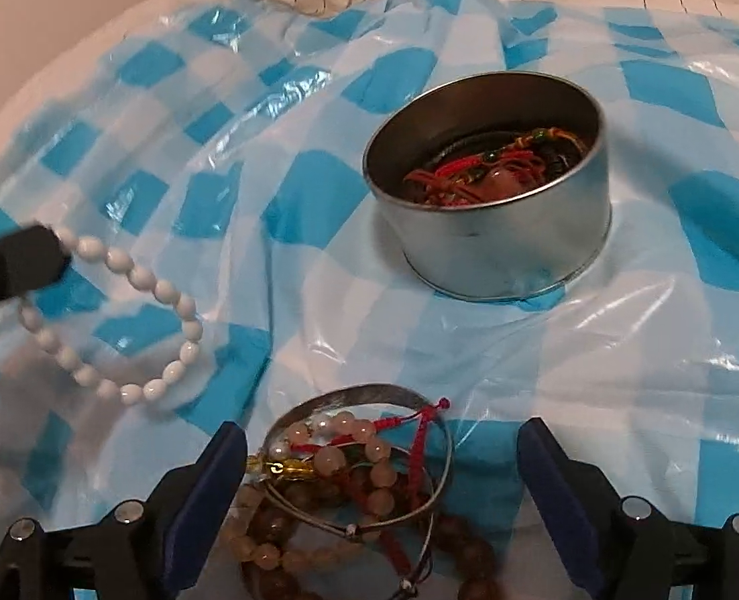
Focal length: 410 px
Question: How far back from the lens is the blue-checked plastic sheet @ (683, 408)? Use inches. Digits only. If it isn't there, say 'not visible'.
Answer: 3.6

Question: Camera distance of the spot at pixel (552, 211)? Use inches. Digits only.
Answer: 4.7

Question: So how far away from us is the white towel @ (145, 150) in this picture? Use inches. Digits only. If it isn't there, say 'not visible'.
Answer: not visible

Question: quick check: the spot at pixel (39, 243) or the spot at pixel (277, 159) closer to cam?
Answer: spot at pixel (39, 243)

